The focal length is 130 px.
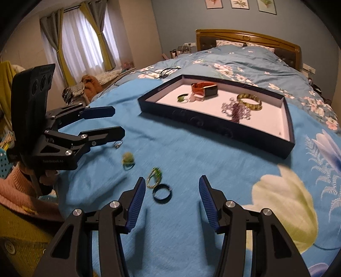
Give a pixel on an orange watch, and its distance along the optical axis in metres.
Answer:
(203, 88), 0.268 metres

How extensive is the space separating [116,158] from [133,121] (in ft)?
0.33

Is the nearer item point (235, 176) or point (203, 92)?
point (235, 176)

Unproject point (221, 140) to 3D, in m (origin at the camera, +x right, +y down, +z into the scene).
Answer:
(0.075, -0.011, 0.186)

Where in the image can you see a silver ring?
[118, 144]

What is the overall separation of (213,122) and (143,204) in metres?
0.15

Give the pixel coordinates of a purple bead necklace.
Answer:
(235,110)

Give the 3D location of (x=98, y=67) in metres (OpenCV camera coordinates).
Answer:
(-1.413, -1.545, 1.888)

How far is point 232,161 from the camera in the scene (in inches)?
6.18

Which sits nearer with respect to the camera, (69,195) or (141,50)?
(69,195)

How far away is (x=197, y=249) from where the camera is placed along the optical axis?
0.307ft

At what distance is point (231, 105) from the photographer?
0.767 ft

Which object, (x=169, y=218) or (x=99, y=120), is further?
(x=99, y=120)

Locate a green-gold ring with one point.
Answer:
[155,176]

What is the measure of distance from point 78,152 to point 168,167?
0.359 ft

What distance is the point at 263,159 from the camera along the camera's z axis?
148 millimetres

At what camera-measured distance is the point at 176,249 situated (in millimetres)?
98

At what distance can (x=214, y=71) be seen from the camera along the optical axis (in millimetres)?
563

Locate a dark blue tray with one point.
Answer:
[213, 126]

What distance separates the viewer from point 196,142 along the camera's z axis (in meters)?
0.19

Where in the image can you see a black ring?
(162, 194)

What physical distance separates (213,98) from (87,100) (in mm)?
2027

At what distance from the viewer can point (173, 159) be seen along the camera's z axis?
175 millimetres
